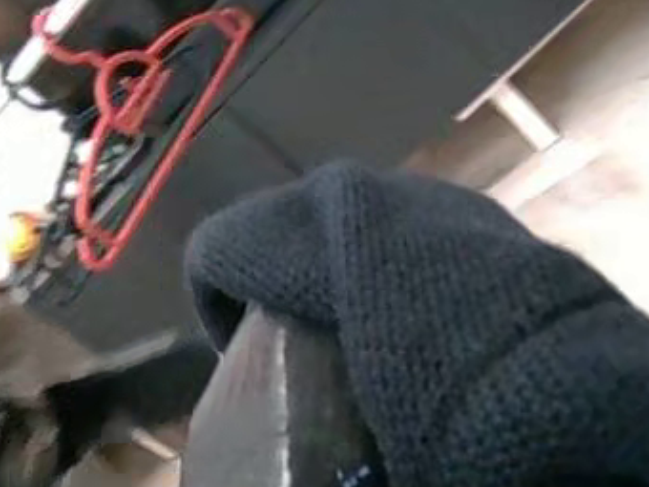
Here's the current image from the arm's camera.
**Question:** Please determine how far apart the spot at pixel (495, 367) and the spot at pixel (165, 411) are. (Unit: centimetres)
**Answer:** 15.9 cm

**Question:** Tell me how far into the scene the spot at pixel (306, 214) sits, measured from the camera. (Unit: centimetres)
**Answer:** 6.9 cm

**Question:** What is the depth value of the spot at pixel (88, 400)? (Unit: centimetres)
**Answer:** 20.1 cm

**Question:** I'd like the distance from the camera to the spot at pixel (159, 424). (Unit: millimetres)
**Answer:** 203 mm

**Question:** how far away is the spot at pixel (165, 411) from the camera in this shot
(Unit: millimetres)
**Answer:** 201 mm

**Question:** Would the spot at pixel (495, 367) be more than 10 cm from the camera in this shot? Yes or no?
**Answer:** no

